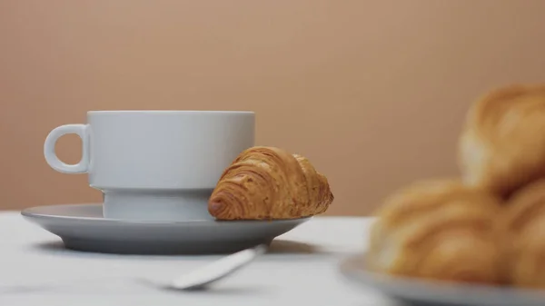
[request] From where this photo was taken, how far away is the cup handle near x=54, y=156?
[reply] 79.1cm
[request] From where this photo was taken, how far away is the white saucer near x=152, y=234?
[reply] 66.8cm
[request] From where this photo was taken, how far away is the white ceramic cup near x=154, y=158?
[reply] 71.9cm
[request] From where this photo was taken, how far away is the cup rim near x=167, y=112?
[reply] 71.3cm
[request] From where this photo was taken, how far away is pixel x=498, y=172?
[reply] 49.7cm
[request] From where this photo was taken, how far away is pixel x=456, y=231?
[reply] 48.2cm
